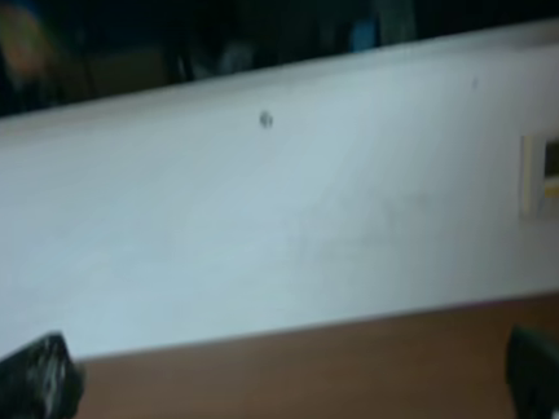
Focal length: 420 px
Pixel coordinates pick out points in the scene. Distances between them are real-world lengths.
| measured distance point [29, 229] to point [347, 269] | 18 inches |
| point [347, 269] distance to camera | 25 inches |
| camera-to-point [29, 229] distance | 23 inches |
